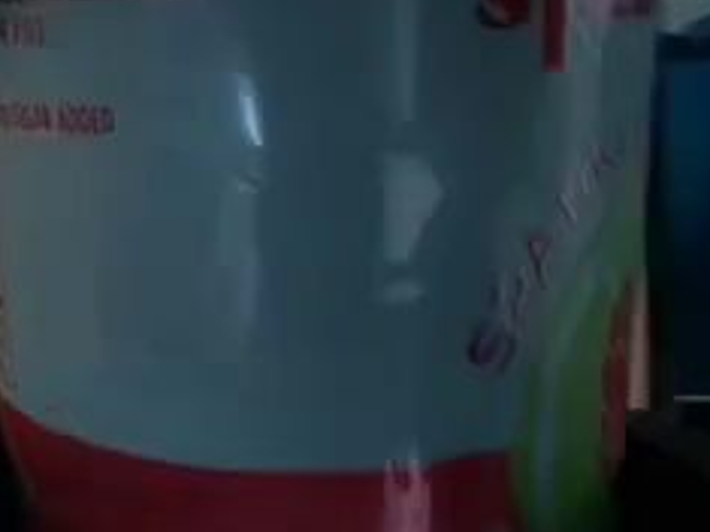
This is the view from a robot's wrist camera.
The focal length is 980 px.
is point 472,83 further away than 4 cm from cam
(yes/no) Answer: Yes
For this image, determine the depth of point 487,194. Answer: 7.2 cm
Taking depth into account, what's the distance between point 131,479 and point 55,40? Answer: 3.4 cm
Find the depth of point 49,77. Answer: 7.1 cm
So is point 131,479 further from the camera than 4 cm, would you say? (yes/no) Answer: Yes
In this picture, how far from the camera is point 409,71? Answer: 6.9 cm
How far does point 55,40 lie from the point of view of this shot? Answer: 7.0 cm
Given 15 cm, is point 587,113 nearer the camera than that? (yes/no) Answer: Yes
